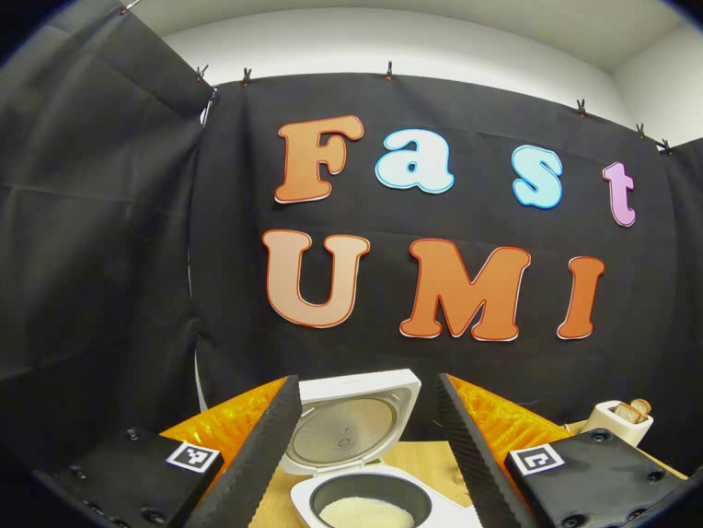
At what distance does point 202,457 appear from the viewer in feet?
0.217

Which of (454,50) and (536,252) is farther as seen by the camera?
(454,50)

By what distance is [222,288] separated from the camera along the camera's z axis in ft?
2.796

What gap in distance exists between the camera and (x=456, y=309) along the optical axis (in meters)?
0.767

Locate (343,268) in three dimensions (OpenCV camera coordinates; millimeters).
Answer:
(-22, 15, 807)

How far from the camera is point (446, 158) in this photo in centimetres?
79.3

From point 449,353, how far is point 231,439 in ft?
2.565

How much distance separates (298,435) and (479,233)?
71.7cm

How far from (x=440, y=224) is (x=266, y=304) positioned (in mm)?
573

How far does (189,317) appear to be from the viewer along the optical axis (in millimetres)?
837

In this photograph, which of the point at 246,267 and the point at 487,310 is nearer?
the point at 487,310

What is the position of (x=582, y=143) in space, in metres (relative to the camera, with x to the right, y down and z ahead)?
(0.846, -0.505, 0.744)

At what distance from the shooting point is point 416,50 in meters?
0.852

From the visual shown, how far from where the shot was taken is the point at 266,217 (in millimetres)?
842

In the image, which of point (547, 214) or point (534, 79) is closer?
point (547, 214)

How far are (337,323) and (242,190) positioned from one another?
0.548 m

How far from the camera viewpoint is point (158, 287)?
0.716 metres

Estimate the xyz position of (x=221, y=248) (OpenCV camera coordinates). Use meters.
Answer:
(-0.406, -0.054, 0.852)

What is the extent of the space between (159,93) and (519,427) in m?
1.065

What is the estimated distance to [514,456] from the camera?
6.4 cm

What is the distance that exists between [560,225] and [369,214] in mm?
607
